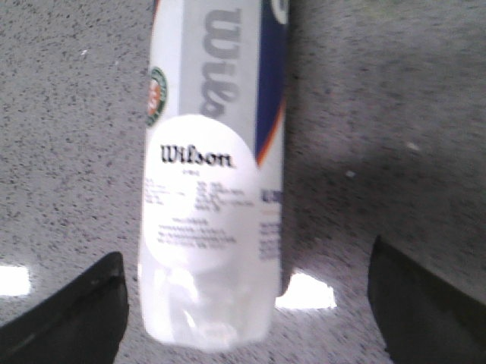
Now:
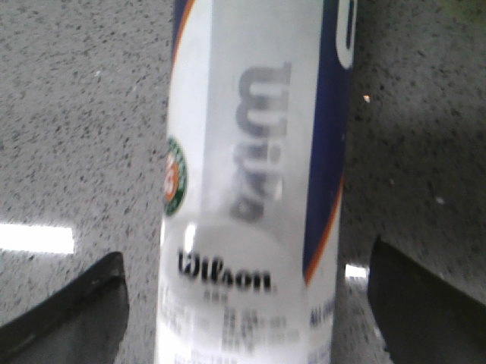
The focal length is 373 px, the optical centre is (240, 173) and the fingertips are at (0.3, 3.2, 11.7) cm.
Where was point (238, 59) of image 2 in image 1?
[204, 5]
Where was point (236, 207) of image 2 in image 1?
[204, 106]
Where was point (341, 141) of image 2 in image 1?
[279, 72]
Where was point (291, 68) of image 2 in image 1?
[242, 12]
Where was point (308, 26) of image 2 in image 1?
out of view
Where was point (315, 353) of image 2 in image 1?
[267, 225]
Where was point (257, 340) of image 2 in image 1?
[222, 203]
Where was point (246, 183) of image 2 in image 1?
[211, 90]
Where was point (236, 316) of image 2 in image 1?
[206, 187]
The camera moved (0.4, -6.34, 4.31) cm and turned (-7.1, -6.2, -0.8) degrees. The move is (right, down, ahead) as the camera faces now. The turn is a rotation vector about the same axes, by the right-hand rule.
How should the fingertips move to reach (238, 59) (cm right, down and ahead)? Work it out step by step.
In image 1: (204, 5)
Lens distortion: small
Without the rotation = (204, 5) rotated by (7.1, 6.2, 0.8) degrees = (246, -54)
Shift in y = -54 - 59 = -113 px
Pixels from centre = -54 - 173 = -227 px
Depth = (focal length * move down - pixels from centre * move ahead) / shift = (373 * (-6.34) - (-227) * 4.31) / (-113) = (-2364.82 - (-978.37)) / (-113) = -1386.45 / (-113) = 12.3 cm
Right of the camera = (x - centre x) * depth / focal length = (238 - 240) * 12.3 / 373 = -0.1 cm
Down from the camera = (y - centre y) * depth / focal length = (59 - 173) * 12.3 / 373 = -3.8 cm
Offset = (right, down, depth) - fingertips = (-0.1, -3.8, 12.3) - (0.3, 3.2, 11.7) = (-0.4, -7.0, 0.6) cm
Between the fingers? no
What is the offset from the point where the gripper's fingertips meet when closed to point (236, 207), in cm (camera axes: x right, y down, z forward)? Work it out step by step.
In image 1: (204, 106)
Lens distortion: small
Without the rotation = (204, 106) rotated by (7.1, 6.2, 0.8) degrees = (245, 57)
Shift in y = 57 - 207 = -150 px
Pixels from centre = 57 - 173 = -116 px
Depth = (focal length * move down - pixels from centre * move ahead) / shift = (373 * (-6.34) - (-116) * 4.31) / (-150) = (-2364.82 - (-499.96)) / (-150) = -1864.86 / (-150) = 12.4 cm
Right of the camera = (x - centre x) * depth / focal length = (236 - 240) * 12.4 / 373 = -0.1 cm
Down from the camera = (y - centre y) * depth / focal length = (207 - 173) * 12.4 / 373 = 1.1 cm
Offset = (right, down, depth) - fingertips = (-0.1, 1.1, 12.4) - (0.3, 3.2, 11.7) = (-0.4, -2.1, 0.7) cm
Between the fingers? maybe
